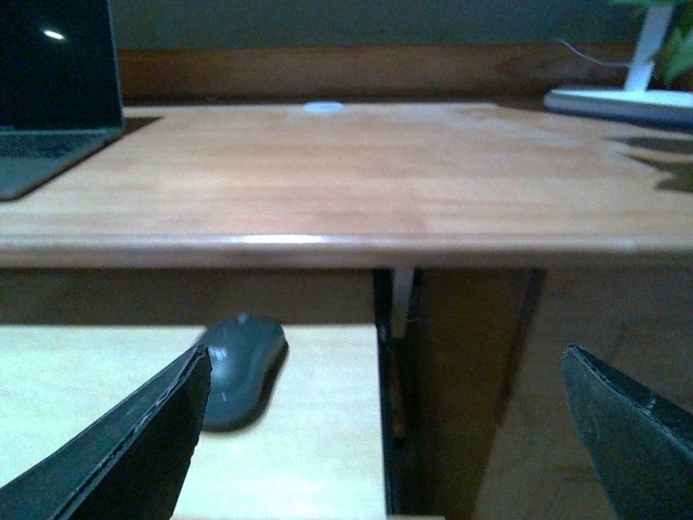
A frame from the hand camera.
[request] Camera distance of the spot at 534,163?
[reply] 42.4 cm.
[request] The spot at 430,198 or the spot at 72,248, which one's closer?
[reply] The spot at 72,248.
[request] Which is closer to the camera if you compare the spot at 186,412 and the mouse?
[reply] The spot at 186,412.
